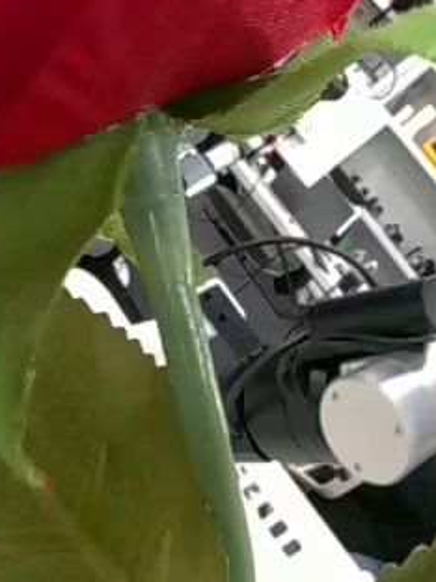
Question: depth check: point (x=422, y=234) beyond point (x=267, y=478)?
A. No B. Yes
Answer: B

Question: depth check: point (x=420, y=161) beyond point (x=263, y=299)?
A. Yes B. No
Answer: A

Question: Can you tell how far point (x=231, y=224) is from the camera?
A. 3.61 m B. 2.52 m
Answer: A

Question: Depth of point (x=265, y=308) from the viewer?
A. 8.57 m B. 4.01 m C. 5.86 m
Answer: B

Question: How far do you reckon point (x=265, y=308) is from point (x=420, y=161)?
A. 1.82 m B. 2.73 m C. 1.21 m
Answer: A

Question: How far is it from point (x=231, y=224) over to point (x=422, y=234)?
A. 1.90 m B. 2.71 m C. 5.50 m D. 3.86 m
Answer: A

